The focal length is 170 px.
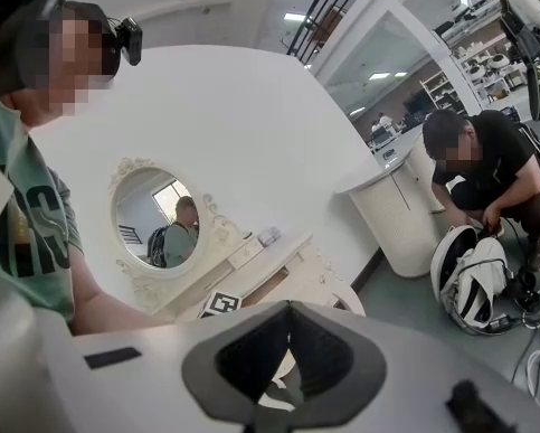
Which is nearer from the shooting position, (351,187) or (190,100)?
(351,187)

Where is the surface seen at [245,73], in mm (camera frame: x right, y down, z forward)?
(-228, -1162, 1144)

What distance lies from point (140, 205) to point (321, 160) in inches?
48.20

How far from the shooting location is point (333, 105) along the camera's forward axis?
1384 millimetres

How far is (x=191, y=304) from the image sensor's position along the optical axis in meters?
0.75

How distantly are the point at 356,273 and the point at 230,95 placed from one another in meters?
1.61

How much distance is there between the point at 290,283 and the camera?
0.55 m

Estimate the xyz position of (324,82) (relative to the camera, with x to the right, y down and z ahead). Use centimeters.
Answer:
(111.1, -293.2, 297.9)

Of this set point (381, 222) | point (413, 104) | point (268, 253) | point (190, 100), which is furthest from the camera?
point (413, 104)

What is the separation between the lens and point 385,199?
76.3 cm

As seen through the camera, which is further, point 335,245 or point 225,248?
point 335,245

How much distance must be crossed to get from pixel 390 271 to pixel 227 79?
1.92 metres

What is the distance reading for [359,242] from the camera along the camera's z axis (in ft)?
3.92

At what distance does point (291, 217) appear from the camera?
1051 millimetres

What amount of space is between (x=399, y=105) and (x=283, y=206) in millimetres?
7691

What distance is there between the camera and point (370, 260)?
1.20 m

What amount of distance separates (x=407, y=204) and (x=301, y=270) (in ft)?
2.24

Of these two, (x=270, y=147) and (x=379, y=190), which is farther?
(x=270, y=147)

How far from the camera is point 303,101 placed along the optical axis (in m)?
1.27

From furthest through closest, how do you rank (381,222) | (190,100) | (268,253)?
1. (190,100)
2. (381,222)
3. (268,253)

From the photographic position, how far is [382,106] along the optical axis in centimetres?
530.6

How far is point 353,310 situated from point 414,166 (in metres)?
0.83

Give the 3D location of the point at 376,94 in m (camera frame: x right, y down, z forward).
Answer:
(4.029, -4.866, 5.005)
